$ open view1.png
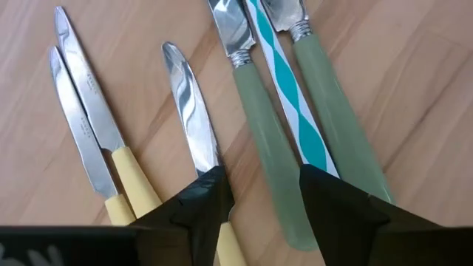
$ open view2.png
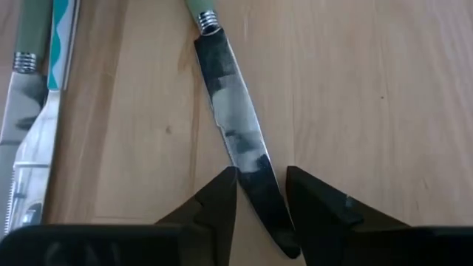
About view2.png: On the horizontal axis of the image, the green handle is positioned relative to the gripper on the left.
